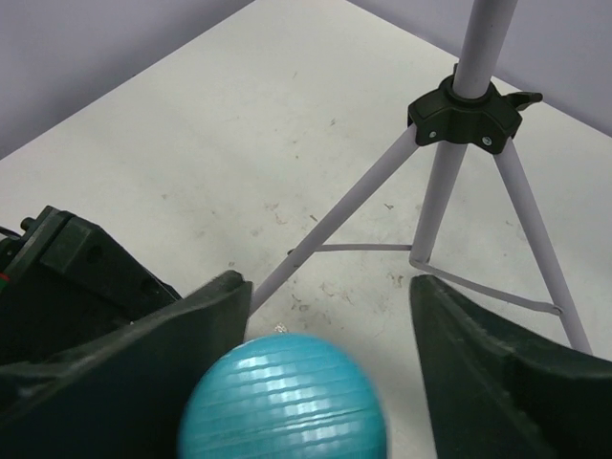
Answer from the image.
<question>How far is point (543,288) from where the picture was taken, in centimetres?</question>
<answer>42.7</answer>
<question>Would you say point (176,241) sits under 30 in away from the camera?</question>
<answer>yes</answer>
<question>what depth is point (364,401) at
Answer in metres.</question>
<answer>0.082</answer>
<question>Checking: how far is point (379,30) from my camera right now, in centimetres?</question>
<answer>66.6</answer>
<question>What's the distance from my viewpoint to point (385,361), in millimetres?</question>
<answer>409</answer>
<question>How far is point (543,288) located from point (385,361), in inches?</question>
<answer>7.5</answer>
